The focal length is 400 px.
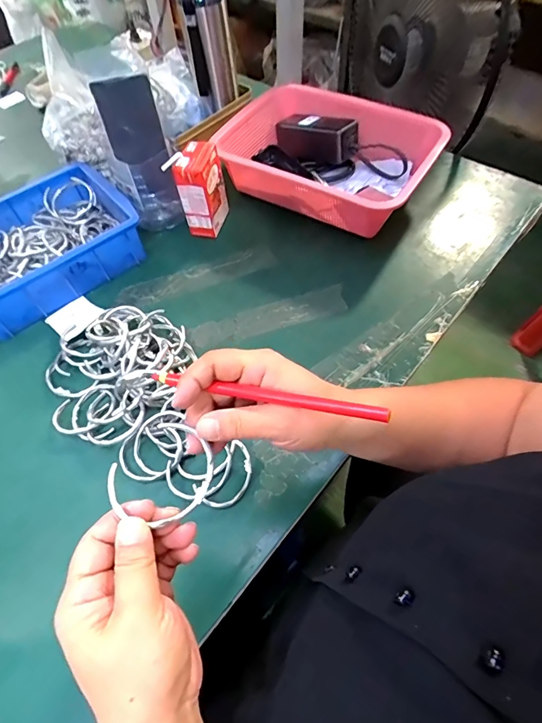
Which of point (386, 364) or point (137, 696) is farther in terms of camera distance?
point (386, 364)

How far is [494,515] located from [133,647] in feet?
0.67

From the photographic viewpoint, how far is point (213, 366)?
0.26 metres

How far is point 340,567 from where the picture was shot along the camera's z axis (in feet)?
0.90

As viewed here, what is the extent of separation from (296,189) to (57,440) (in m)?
0.43

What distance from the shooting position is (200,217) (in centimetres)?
56.2

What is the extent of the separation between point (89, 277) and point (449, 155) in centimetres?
58.9

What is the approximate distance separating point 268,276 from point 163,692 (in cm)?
46.0

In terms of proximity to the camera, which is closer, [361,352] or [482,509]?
[482,509]

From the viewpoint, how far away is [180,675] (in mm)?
207

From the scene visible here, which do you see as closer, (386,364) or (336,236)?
(386,364)

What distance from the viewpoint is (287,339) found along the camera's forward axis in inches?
19.26

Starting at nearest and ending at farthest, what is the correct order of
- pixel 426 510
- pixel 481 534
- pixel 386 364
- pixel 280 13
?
1. pixel 481 534
2. pixel 426 510
3. pixel 386 364
4. pixel 280 13

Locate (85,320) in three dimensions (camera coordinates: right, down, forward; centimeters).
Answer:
(-23.0, -5.1, 50.1)

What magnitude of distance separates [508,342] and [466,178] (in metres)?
0.87

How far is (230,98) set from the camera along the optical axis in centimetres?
69.4

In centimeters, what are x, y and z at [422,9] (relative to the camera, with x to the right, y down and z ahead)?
(22.3, -51.7, 59.4)

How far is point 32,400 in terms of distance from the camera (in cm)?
47.6

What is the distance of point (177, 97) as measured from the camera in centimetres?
70.2

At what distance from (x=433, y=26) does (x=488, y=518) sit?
27.88 inches

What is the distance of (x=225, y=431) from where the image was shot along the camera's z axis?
260mm

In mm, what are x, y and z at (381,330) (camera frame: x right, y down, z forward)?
(136, -38, 497)

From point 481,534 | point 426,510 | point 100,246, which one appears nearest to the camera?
point 481,534
